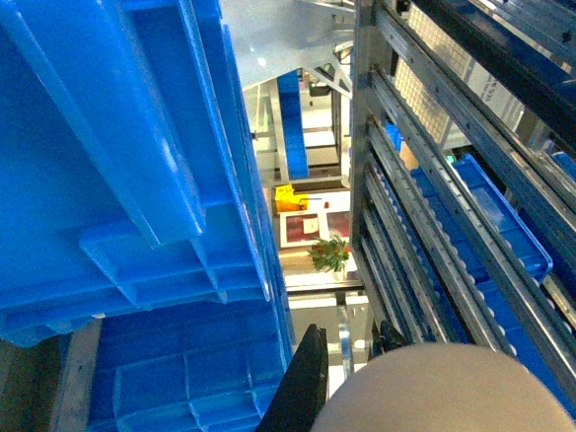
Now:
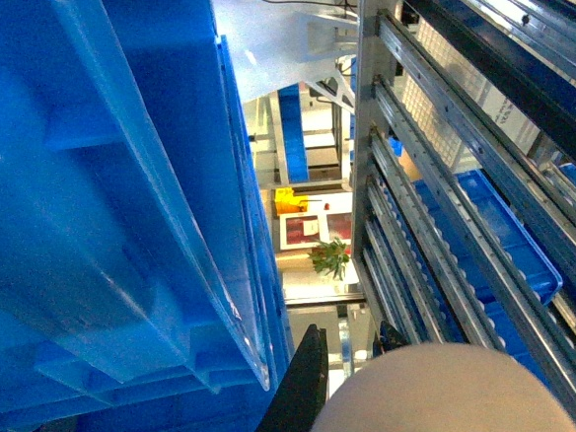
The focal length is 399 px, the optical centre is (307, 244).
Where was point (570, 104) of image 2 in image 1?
[546, 75]
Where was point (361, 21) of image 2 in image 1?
[358, 10]
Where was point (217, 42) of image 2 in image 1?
[222, 22]
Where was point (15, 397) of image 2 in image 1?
[63, 269]
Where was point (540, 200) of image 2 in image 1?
[519, 164]
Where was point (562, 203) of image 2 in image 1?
[539, 166]
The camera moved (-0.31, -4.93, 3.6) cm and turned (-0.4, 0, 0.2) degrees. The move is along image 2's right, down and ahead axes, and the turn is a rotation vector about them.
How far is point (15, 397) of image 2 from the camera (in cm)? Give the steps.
Match in image 1: (63, 269)
Lens distortion: small
Without the rotation = (63, 269) rotated by (0.4, 0, -0.2) degrees = (63, 267)
Shift in y = 267 − 397 = -130 px
Pixels from centre = 267 − 244 = 23 px
Depth = (focal length × move down − pixels from centre × move ahead) / shift = (399 × (-4.93) − 23 × 3.6) / (-130) = (-1967.07 − 82.8) / (-130) = -2049.87 / (-130) = 15.8 cm
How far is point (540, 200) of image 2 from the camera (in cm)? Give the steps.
Match in image 1: (519, 164)
Lens distortion: small
Without the rotation = (519, 164) rotated by (0.4, 0, -0.2) degrees = (519, 160)
Shift in y = 160 − 200 = -40 px
Pixels from centre = 160 − 244 = -84 px
Depth = (focal length × move down − pixels from centre × move ahead) / shift = (399 × (-4.93) − (-84) × 3.6) / (-40) = (-1967.07 − (-302.4)) / (-40) = -1664.67 / (-40) = 41.6 cm
